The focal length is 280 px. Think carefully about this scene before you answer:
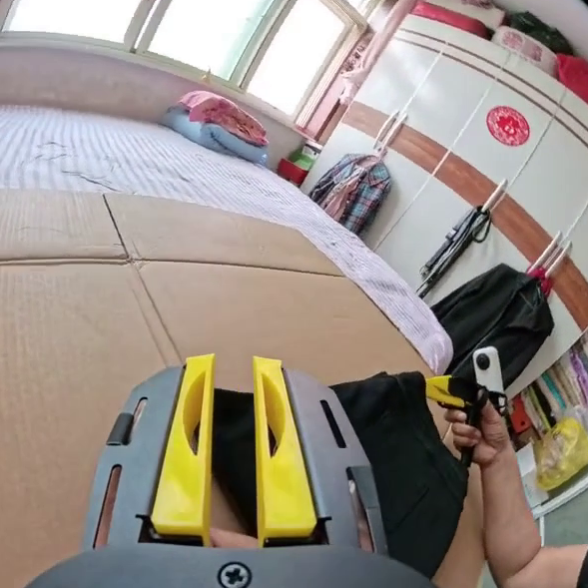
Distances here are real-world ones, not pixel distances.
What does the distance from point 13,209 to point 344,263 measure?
1250 mm

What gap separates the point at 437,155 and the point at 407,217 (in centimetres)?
70.3

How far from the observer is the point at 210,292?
0.526m

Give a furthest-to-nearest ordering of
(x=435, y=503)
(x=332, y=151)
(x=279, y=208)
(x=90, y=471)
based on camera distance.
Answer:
(x=332, y=151)
(x=279, y=208)
(x=435, y=503)
(x=90, y=471)

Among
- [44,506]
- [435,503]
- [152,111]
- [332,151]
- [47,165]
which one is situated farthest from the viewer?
[332,151]

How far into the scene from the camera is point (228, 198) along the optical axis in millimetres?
1187

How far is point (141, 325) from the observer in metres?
0.364

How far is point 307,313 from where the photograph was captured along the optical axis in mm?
682

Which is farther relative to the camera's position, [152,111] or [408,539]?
[152,111]

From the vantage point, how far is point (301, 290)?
771mm

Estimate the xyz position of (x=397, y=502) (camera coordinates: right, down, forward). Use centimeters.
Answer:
(16.6, 27.8, 31.9)

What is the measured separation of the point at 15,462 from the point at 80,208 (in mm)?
564

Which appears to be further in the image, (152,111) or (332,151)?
(332,151)

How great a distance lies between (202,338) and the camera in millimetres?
415

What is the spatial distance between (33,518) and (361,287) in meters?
1.207

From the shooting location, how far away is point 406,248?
2.702m

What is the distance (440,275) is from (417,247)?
13.42 inches

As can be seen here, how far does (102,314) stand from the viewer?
336 millimetres

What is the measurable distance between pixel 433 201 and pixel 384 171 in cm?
54.9

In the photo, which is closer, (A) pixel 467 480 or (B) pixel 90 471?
(B) pixel 90 471

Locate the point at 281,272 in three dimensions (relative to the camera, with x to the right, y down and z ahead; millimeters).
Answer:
(-35, -61, 789)

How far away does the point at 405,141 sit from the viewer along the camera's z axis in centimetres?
267.1

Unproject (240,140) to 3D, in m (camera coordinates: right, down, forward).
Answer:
(-0.375, -1.284, 2.175)
